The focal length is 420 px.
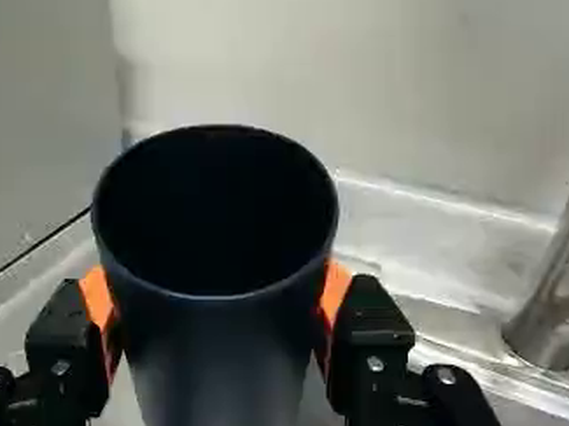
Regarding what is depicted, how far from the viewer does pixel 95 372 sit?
12.7 centimetres

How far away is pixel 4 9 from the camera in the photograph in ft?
1.019

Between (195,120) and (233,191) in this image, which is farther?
(195,120)

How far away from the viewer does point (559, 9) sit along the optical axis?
0.382m

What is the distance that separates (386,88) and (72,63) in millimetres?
330

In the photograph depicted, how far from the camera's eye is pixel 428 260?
50.1cm

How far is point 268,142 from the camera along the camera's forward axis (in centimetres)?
16.3

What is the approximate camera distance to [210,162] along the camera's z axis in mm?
172

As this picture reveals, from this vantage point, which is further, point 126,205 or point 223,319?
point 126,205

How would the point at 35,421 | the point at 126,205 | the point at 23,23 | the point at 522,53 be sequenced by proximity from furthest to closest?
the point at 522,53 → the point at 23,23 → the point at 126,205 → the point at 35,421

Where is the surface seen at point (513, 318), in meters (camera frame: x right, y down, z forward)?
(0.197, 0.090, 0.414)

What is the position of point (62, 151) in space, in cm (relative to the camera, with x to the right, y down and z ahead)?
(-24.1, -6.7, 42.1)

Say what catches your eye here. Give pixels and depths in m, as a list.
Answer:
- cup [224, 397]: 0.134 m

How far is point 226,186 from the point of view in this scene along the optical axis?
17.9cm

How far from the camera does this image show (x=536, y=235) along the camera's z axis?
1.506 ft

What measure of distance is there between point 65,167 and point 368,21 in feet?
1.165

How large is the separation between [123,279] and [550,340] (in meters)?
0.383

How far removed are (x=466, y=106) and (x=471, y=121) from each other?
17 millimetres
